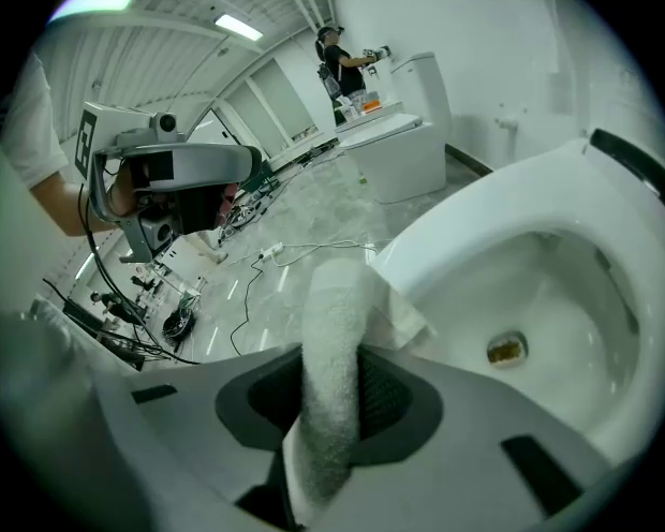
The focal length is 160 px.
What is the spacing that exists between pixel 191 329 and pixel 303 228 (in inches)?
55.00

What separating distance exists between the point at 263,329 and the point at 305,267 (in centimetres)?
41.6

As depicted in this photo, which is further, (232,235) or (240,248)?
(232,235)

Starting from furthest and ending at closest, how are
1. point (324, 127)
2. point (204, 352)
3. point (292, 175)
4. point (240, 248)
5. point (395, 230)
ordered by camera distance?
point (324, 127) → point (292, 175) → point (240, 248) → point (204, 352) → point (395, 230)

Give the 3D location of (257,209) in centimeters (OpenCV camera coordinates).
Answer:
(-116.6, -88.3, 232.4)

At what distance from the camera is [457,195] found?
15.6 cm

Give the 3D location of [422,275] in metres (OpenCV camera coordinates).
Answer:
(0.084, 0.009, 0.141)

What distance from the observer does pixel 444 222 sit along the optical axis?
15.0 centimetres

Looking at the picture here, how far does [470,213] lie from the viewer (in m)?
0.140

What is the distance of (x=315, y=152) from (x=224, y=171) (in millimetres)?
3844

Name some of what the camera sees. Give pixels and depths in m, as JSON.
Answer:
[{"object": "cloth", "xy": [331, 358], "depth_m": 0.079}]

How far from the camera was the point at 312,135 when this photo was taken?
133.31 inches

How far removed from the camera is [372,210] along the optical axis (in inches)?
38.41

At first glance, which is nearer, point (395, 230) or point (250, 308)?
point (395, 230)

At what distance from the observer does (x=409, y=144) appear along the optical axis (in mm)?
623

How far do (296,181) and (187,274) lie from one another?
7.541ft

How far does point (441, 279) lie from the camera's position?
0.143 meters

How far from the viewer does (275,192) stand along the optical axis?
2.518 metres
